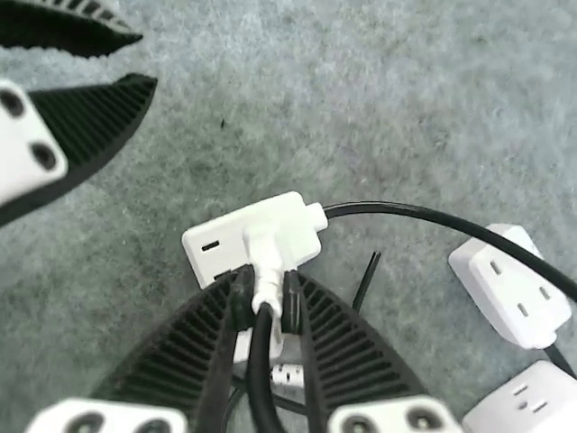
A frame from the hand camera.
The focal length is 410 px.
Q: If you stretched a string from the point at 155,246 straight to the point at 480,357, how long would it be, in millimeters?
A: Around 149 millimeters.
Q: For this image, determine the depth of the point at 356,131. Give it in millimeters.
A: Around 170 millimeters.
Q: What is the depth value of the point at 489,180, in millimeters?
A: Around 183 millimeters.
